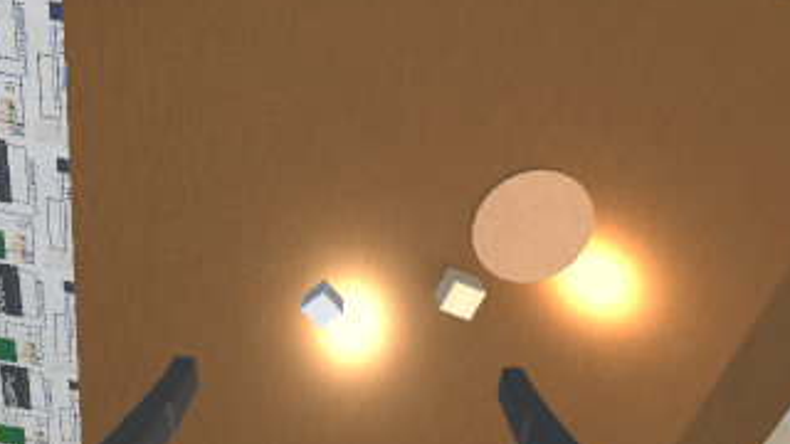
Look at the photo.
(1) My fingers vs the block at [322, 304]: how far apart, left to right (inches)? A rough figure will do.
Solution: left: 1
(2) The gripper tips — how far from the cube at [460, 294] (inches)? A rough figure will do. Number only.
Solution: 11
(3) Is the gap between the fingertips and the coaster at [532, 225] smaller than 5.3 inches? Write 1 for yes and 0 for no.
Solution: 0
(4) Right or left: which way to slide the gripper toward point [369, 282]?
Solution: right
